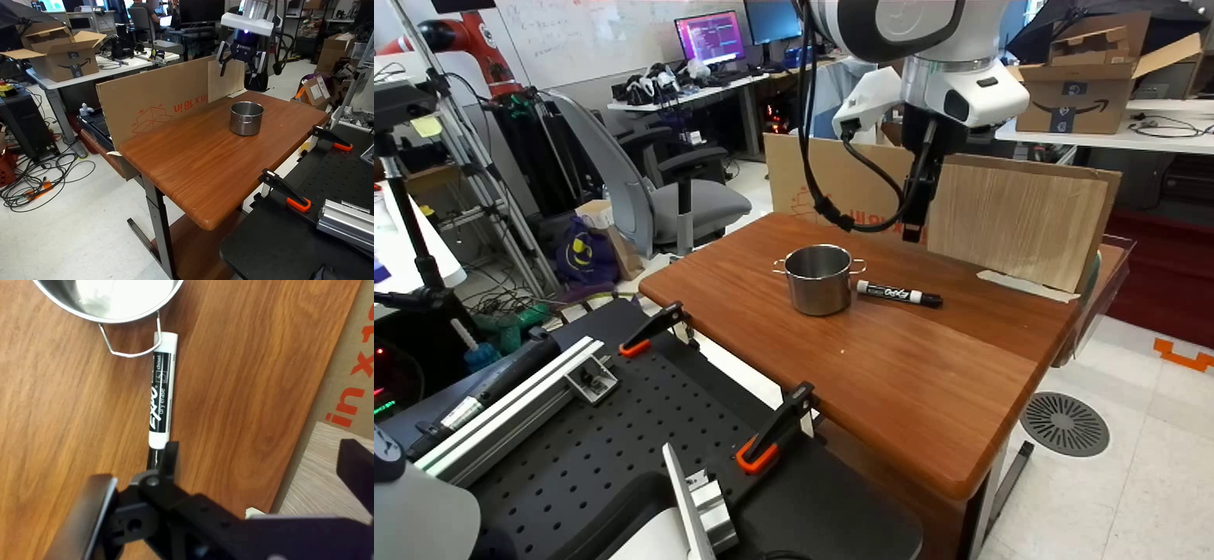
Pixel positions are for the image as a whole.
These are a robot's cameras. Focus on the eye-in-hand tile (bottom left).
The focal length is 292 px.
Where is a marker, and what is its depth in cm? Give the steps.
Pixel: (161, 393)
Endpoints: (150, 399), (172, 401)
Size in the image = sqrt((172 - 150)**2 + (401 - 399)**2) = 22 px
Real size ~ 1.8 cm
Distance from the camera = focal length * real size / size in the image = 292 * 1.8 / 22 = 23.9 cm
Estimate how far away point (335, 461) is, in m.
0.235
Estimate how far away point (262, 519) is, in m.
0.086
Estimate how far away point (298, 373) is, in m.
0.257
